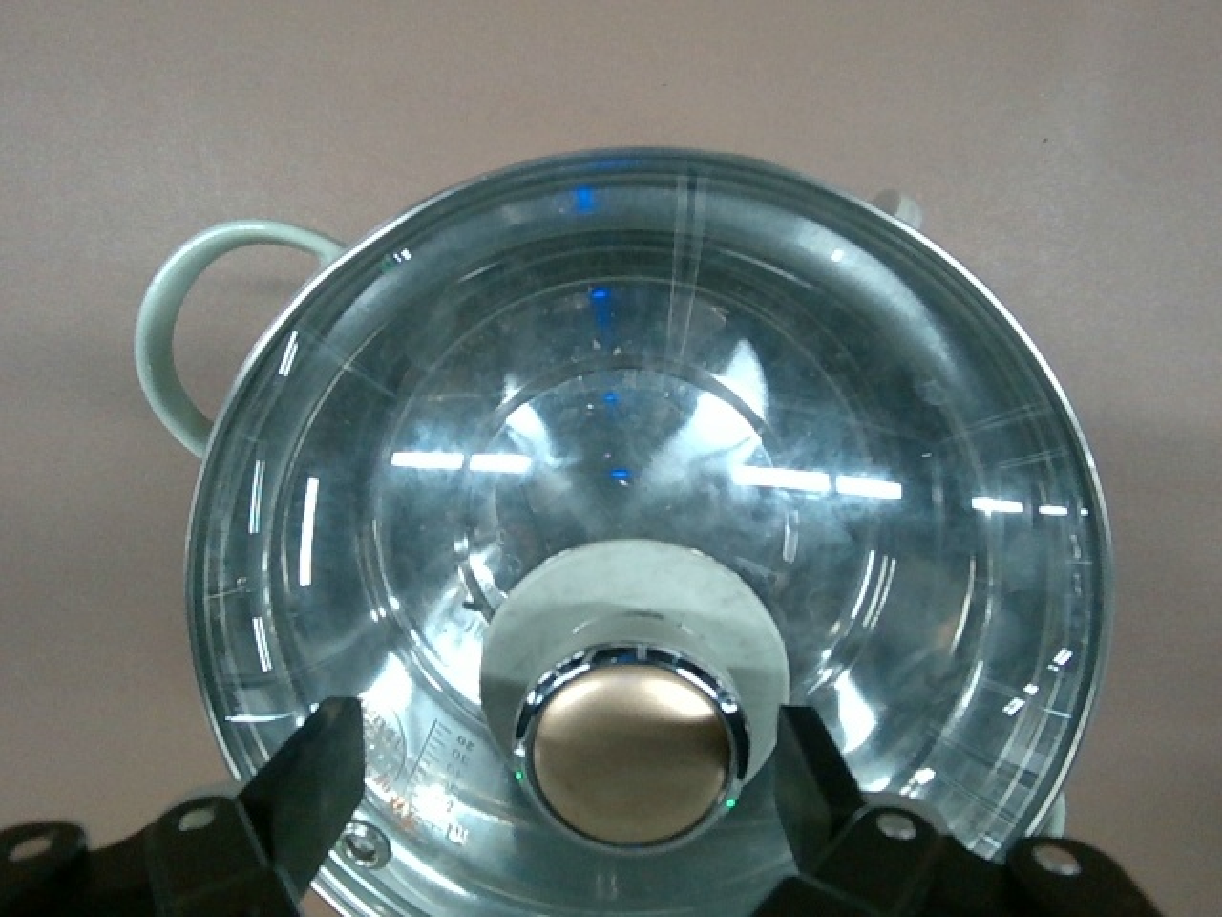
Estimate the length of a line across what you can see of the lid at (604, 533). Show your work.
Physical size ≈ 23.6 cm
Endpoints: (191, 533), (1106, 533)
Size in the image = 1106 - 191 = 915 px
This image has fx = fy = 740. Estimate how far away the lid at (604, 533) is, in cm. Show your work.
Distance = focal length · physical size / size in the image = 740 · 23.6 / 915 = 19.1 cm
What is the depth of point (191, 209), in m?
0.307
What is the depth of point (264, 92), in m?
0.298
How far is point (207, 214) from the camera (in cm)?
30.7
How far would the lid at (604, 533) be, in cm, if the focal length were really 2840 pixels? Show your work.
Distance = focal length · physical size / size in the image = 2840 · 23.6 / 915 = 73.3 cm
